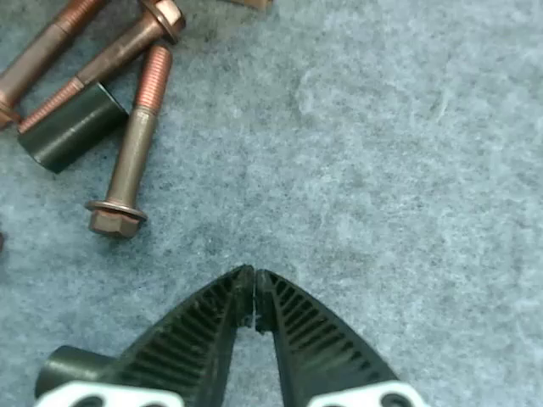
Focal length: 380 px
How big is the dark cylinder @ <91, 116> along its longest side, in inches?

1.3 inches

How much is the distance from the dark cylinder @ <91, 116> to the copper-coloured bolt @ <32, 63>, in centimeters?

3.7 centimeters

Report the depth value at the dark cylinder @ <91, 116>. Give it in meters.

0.136 meters

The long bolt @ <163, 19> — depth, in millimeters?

144 millimeters

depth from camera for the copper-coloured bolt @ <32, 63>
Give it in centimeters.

14.5 centimeters

